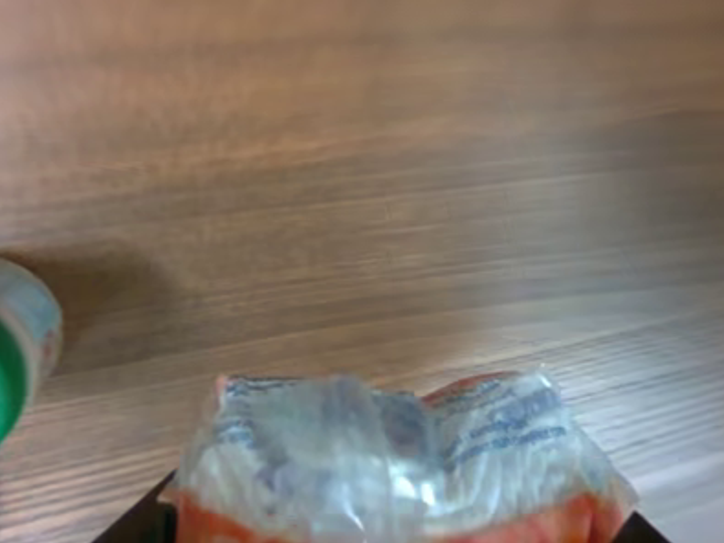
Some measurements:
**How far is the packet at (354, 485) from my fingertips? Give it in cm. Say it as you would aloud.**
Three centimetres.

